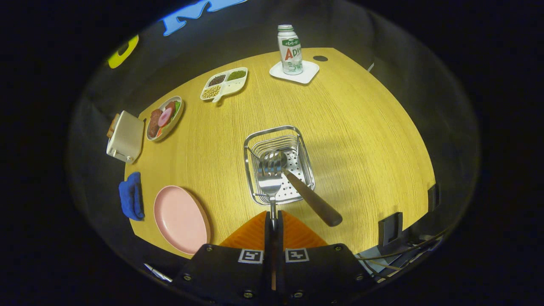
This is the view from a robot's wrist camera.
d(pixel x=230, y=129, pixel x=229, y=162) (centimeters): 9
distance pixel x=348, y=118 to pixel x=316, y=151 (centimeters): 12
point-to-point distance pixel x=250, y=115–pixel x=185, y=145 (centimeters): 20
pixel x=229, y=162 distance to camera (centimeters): 28
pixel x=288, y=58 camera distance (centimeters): 29
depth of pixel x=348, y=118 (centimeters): 27
